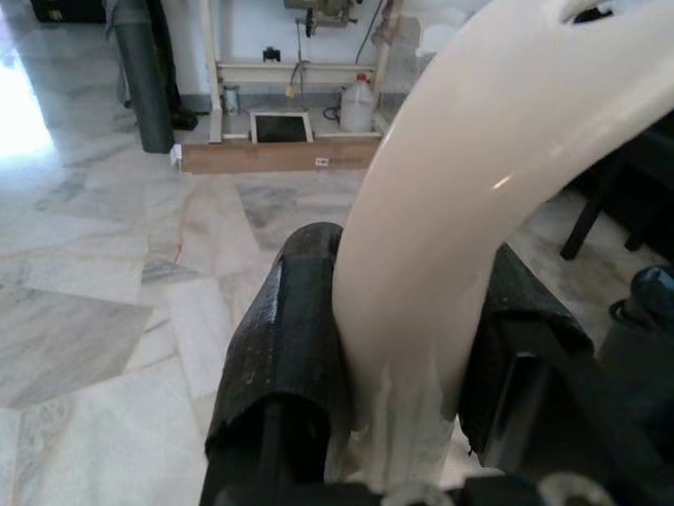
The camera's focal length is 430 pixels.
Point <439, 429> is at a depth of seven centimetres.
The picture puts point <22, 264> at a depth of one hundred thirteen centimetres.
Measured point to point, point <439, 429> and point <457, 157> are five centimetres apart.
Point <22, 264> and point <538, 200> are one hundred thirty-seven centimetres apart.
Of point <457, 157> and point <222, 288>, the more distant from the viewpoint is point <222, 288>.
